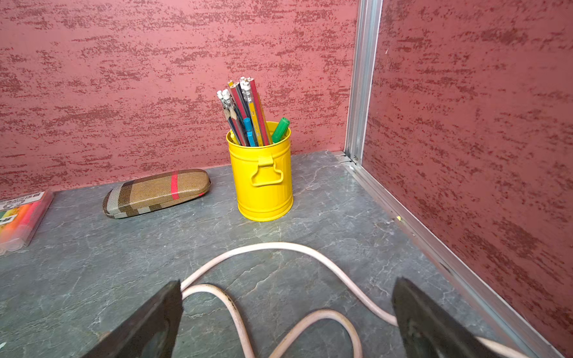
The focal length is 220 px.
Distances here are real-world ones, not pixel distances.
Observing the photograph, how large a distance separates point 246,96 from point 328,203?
0.680 feet

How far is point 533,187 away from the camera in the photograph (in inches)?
9.00

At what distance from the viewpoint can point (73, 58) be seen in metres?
0.349

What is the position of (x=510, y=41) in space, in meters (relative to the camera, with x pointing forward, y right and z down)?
(0.226, 0.236, -0.135)

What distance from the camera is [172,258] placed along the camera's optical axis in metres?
0.283

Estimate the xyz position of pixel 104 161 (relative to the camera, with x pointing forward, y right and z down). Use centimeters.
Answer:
(44.1, -37.3, -3.4)

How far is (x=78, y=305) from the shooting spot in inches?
9.32

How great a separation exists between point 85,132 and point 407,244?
575 millimetres

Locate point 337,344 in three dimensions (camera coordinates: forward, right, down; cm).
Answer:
(19.9, 4.5, 13.7)

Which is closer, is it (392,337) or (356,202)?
(392,337)

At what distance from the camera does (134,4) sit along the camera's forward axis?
334mm

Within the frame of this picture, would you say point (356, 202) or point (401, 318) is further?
point (356, 202)

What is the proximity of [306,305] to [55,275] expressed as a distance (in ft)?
1.006

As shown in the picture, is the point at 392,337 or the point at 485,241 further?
the point at 485,241

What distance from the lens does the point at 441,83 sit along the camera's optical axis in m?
0.309

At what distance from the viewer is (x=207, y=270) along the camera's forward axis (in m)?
0.265

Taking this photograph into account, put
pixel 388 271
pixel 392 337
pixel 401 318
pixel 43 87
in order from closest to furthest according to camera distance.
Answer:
pixel 401 318 → pixel 392 337 → pixel 388 271 → pixel 43 87

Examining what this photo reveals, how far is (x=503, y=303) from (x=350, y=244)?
0.185 meters

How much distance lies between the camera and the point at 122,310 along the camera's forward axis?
231 mm

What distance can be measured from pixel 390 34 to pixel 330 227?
0.344 m

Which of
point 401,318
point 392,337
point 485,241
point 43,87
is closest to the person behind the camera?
point 401,318

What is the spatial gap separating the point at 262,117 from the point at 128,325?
22.1 cm

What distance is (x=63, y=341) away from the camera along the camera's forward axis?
0.688 ft
